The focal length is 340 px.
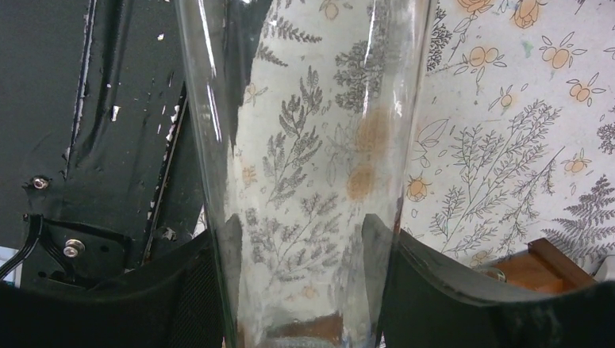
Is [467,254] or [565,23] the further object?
[467,254]

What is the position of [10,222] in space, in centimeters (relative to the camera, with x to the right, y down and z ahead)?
(-21.9, 3.6, 24.9)

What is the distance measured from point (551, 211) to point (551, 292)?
0.068 m

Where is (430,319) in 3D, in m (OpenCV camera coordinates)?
(0.026, 0.030, 0.071)

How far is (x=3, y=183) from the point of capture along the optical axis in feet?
0.779

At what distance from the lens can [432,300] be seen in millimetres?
70

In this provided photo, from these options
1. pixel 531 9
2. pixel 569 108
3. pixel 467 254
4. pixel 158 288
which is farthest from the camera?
pixel 467 254

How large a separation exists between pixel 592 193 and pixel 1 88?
1.465 feet

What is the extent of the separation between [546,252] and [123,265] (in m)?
0.354

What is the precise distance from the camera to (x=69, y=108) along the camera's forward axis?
0.725ft

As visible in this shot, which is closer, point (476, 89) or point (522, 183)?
point (476, 89)

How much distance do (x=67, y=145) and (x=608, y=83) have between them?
15.15 inches

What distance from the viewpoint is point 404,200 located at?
27.5 cm

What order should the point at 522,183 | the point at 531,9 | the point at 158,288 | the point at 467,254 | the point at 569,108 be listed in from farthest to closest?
the point at 467,254
the point at 522,183
the point at 569,108
the point at 531,9
the point at 158,288

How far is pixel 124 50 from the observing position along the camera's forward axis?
0.212 meters

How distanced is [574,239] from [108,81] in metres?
0.402

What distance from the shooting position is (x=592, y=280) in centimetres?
25.5

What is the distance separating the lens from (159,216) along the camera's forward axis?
10.60 inches

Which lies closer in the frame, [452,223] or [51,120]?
[51,120]

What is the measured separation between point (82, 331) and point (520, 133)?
0.960 ft

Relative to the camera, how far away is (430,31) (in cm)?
22.2

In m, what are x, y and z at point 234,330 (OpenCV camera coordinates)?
(-0.026, 0.056, 0.120)

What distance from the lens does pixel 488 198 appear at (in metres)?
0.283
